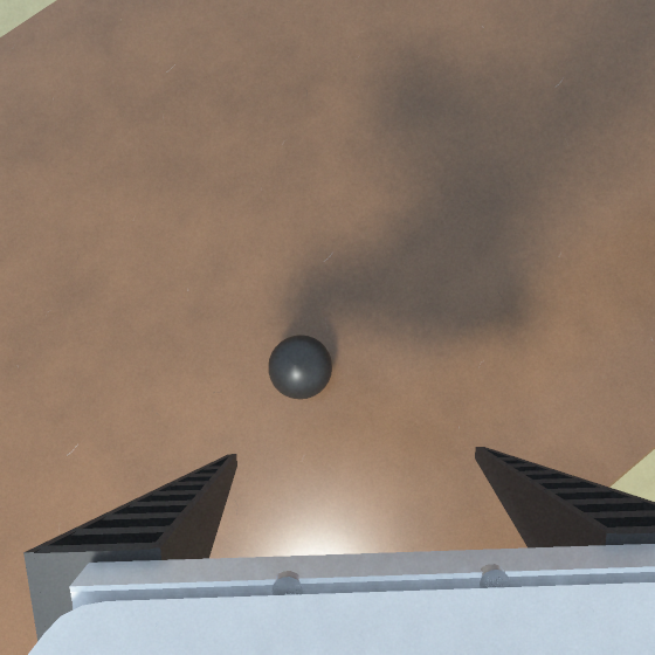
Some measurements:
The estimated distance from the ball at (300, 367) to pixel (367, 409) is 0.054 m.
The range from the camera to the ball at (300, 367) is 0.186 m.
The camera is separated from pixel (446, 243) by 0.229 m.
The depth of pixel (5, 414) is 0.231 m.
